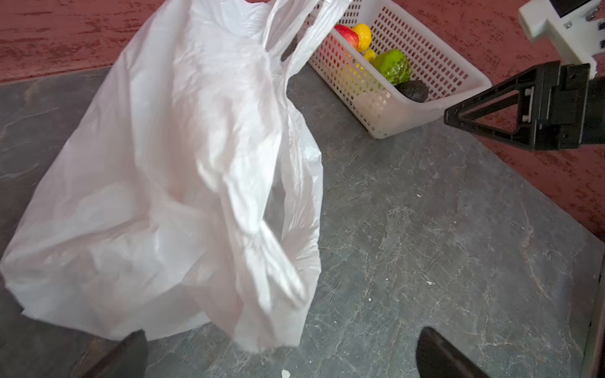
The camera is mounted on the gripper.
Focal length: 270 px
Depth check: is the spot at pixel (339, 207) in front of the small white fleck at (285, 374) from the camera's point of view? No.
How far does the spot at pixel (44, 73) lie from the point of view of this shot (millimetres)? 374 mm.
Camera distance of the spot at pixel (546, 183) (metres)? 0.608 m.
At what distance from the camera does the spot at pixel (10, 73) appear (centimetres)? 34.9 cm.
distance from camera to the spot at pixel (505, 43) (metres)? 0.580 m.
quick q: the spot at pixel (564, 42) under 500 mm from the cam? Yes.
